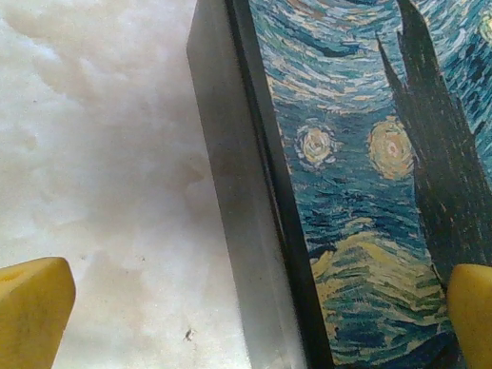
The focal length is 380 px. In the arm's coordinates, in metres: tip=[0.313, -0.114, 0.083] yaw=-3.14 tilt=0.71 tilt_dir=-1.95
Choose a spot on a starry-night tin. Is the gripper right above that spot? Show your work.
Starry-night tin: at (379, 55)
Spot straight below the gripper: (260, 280)
Error right in the picture: about 0.028 m
Error up in the picture: about 0.058 m
Picture right, in the arm's axes = (cos(yaw), sin(yaw)) = (cos(-3.14), sin(-3.14)) = (-1.000, -0.002)
Picture up, in the arm's axes = (-sin(yaw), cos(yaw)) = (0.002, -1.000)
Move = error right * picture right + error up * picture up = 0.028 * (-1.000, -0.002) + 0.058 * (0.002, -1.000) = (-0.028, -0.058) m
New position = tip + move = (0.313, -0.114) + (-0.028, -0.058) = (0.285, -0.172) m
Length of the move = sqrt((-0.028)^2 + (-0.058)^2) = 0.064 m
Lined up (within 0.02 m)? 0.064 >= 0.02, so no
